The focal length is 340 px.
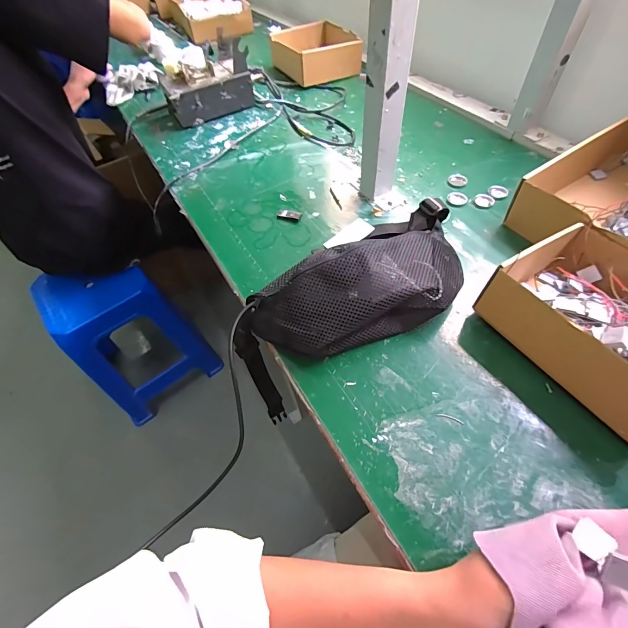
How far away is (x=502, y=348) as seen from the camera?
392mm

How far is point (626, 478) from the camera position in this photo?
0.308 meters

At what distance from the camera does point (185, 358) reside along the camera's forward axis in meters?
1.156

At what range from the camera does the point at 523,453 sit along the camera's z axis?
32.5 cm

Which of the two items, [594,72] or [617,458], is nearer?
[617,458]

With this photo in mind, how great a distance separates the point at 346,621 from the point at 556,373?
0.301 metres

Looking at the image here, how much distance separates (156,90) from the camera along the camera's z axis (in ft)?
3.100

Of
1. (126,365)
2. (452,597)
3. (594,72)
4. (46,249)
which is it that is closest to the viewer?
(452,597)

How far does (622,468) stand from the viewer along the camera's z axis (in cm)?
31.2

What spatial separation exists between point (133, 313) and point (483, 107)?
100.4cm

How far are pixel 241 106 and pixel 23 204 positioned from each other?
1.849 ft

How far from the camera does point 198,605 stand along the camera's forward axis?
0.252 meters

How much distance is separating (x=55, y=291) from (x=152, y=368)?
637 mm

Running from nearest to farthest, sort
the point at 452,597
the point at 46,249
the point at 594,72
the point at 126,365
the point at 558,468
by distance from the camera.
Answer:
the point at 452,597 < the point at 558,468 < the point at 594,72 < the point at 46,249 < the point at 126,365

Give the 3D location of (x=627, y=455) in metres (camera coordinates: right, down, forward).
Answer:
(0.295, 0.133, 0.316)

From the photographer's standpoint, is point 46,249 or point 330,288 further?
point 46,249

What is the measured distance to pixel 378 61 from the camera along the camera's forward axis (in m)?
0.423

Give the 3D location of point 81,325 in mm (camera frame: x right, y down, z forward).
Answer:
(-604, 31, 876)

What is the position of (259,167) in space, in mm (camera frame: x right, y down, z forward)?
(-107, -286, 672)

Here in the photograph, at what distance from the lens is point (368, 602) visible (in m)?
0.243

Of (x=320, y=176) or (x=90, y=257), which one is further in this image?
(x=90, y=257)

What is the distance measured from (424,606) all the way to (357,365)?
0.217 metres

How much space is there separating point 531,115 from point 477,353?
1.739 feet
